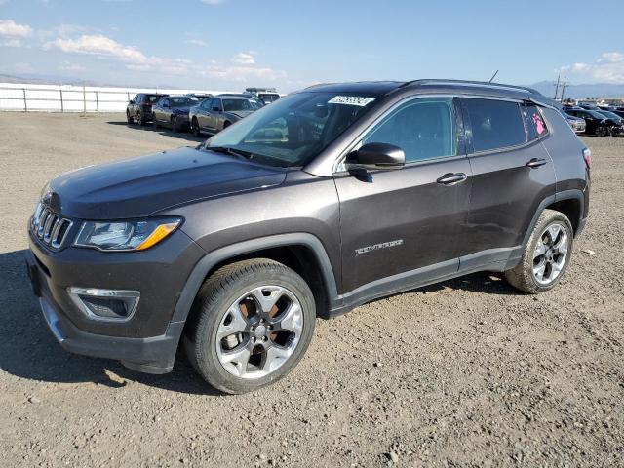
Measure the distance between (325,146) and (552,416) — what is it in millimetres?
2118

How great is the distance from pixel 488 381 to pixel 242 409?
159 centimetres

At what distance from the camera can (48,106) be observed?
37500 millimetres

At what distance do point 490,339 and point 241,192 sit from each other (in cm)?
227

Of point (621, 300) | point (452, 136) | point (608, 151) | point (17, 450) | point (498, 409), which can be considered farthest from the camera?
point (608, 151)

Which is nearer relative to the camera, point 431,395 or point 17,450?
point 17,450

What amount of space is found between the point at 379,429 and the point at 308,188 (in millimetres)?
1429

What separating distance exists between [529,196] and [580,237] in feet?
9.86

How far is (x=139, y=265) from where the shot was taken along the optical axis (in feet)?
8.55

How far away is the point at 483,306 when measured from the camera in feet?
14.6

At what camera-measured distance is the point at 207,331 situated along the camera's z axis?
282 centimetres

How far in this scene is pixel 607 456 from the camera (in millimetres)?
2629

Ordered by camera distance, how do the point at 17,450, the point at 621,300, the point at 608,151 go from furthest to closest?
the point at 608,151 → the point at 621,300 → the point at 17,450

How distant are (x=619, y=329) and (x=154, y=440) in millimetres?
3614

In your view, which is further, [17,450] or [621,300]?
[621,300]

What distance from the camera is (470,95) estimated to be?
159 inches

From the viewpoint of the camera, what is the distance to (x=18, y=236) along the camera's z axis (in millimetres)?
5773

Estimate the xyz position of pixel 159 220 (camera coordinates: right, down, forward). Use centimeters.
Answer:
(-80, -7, 265)

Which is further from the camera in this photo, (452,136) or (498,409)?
(452,136)

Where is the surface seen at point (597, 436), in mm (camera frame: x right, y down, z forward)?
(1559, 1106, 2785)

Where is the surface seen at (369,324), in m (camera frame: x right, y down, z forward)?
(0.45, 0.72, 4.05)

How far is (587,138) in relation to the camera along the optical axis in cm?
2605

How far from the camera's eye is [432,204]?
142 inches
